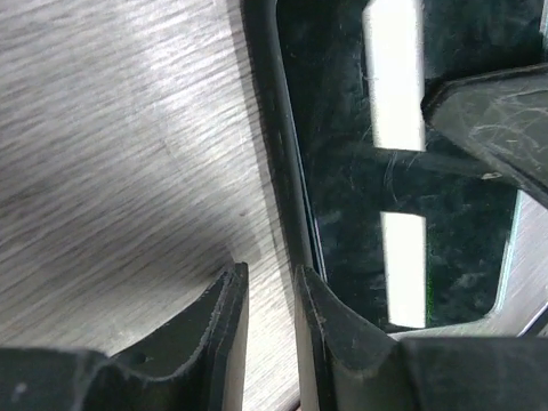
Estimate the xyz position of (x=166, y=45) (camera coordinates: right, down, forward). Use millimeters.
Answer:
(-26, -39, 109)

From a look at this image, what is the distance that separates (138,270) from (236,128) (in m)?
0.049

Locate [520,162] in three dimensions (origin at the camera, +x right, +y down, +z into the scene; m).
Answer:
(0.070, -0.012, 0.127)

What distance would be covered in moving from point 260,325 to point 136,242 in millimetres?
69

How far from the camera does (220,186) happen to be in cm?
13.5

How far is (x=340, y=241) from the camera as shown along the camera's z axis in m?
0.157

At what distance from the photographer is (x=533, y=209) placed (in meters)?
0.313

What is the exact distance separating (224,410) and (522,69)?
0.112 m

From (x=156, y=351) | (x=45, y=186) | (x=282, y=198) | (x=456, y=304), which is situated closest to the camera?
(x=156, y=351)

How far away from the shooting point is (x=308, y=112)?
131mm

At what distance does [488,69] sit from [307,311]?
87 millimetres

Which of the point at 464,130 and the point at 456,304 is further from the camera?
the point at 456,304

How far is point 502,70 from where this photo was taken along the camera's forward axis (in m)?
0.126

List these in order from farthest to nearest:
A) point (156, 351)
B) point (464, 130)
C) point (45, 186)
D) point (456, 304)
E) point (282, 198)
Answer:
point (456, 304) → point (282, 198) → point (464, 130) → point (45, 186) → point (156, 351)

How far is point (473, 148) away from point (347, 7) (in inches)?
2.11

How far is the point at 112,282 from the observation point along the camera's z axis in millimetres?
125

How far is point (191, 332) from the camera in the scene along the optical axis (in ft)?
0.279

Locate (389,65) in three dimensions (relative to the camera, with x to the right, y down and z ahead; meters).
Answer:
(0.033, -0.040, 0.128)

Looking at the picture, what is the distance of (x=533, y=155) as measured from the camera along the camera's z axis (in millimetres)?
125

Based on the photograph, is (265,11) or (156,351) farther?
(265,11)

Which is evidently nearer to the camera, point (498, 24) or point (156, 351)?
point (156, 351)

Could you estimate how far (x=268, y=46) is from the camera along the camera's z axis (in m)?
0.120

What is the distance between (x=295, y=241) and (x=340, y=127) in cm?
4.4
